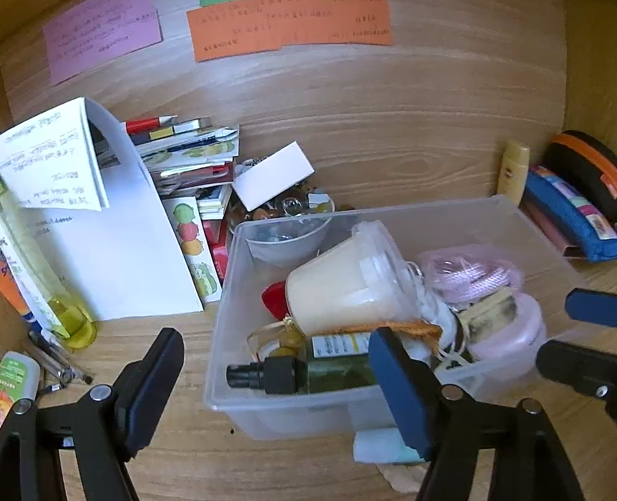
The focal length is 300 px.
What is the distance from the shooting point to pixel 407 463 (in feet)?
0.480

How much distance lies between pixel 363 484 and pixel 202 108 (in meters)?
0.356

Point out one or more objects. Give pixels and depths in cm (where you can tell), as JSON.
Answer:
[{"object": "clear plastic storage bin", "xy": [363, 411]}, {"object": "clear lidded cup", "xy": [341, 287]}, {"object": "black cap", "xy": [280, 375], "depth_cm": 14.3}, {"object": "wood-grain tabletop", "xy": [277, 490], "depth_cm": 14.1}, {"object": "clear bag", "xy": [471, 275]}, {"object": "round pale pink case", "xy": [517, 324], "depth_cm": 15.8}]

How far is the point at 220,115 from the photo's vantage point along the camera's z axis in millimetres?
287

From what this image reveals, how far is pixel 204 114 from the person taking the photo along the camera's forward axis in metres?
0.283

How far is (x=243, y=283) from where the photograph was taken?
224mm

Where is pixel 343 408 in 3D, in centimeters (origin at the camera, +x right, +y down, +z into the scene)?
(1.9, 7.9, 13.6)

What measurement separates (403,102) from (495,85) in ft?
0.472

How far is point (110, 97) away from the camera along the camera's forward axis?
24.5 cm

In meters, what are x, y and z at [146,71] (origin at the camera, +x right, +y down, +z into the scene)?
(-0.163, -0.190, 0.240)

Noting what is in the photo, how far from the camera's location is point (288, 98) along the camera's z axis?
0.288 m

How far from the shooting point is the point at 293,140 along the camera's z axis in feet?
1.033

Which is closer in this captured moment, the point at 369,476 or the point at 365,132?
the point at 369,476

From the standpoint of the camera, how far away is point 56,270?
0.218m

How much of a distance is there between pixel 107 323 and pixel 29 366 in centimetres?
10.4

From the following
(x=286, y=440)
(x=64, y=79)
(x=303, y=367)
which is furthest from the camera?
(x=64, y=79)

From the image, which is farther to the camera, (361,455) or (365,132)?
(365,132)

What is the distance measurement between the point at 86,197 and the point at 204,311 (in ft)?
0.528
